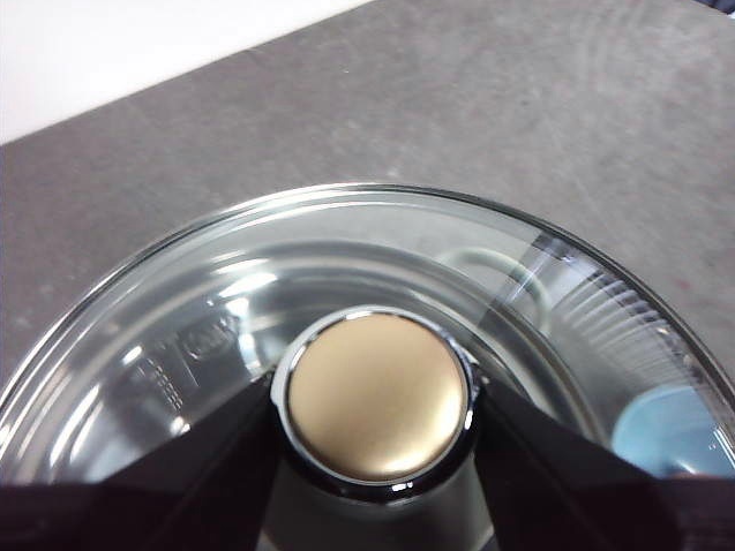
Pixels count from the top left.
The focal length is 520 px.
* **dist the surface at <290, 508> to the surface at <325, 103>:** 52 centimeters
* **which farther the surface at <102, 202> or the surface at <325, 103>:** the surface at <325, 103>
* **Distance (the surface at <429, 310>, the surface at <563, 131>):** 42 centimeters
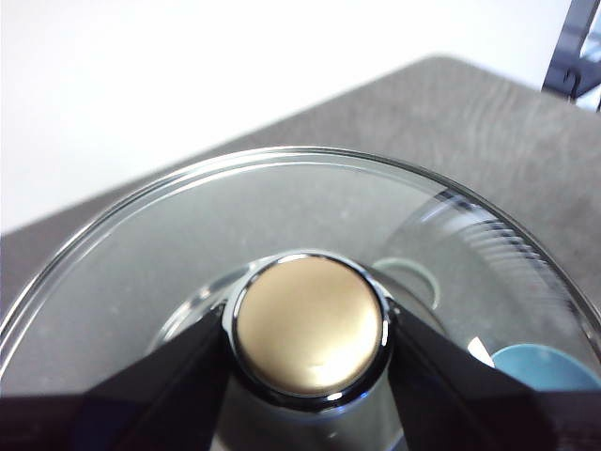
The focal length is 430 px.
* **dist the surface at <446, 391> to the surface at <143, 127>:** 68 centimeters
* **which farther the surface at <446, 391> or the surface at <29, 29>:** the surface at <29, 29>
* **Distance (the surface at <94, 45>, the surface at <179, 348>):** 59 centimeters
